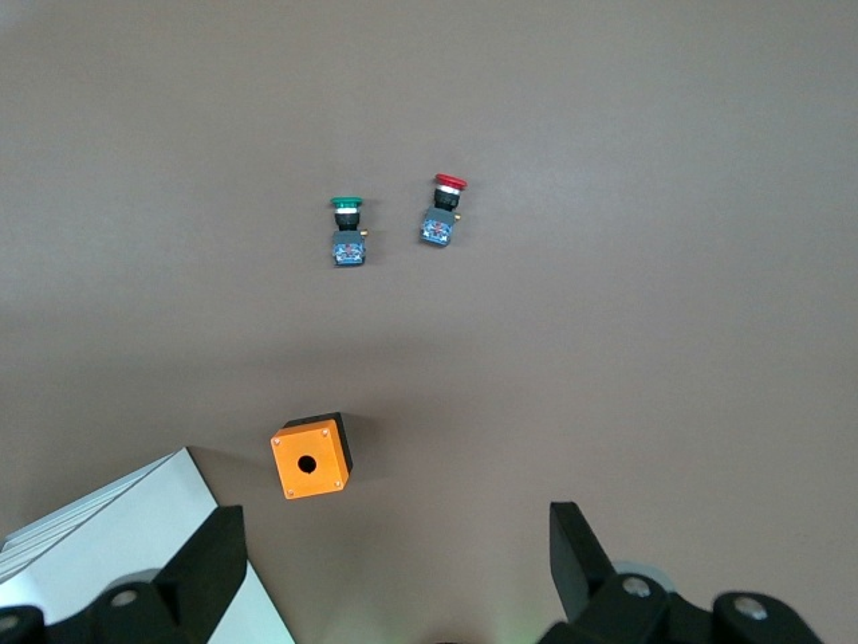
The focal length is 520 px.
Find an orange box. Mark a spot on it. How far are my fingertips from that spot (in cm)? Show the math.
Where the fingertips would meet: at (398, 513), depth ≈ 16.4 cm
Orange box: at (311, 448), depth ≈ 60.2 cm
Forward = object depth − fingertip depth = 60.2 − 16.4 = 43.8 cm
Right of the fingertips ≈ -12.9 cm
Down from the fingertips ≈ 8.5 cm
Total distance = √(forward² + right² + down²) = √(43.8² + (-12.9)² + 8.5²) = 46.4 cm
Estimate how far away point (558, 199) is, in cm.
61.0
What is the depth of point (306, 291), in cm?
63.8
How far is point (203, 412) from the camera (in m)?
0.67
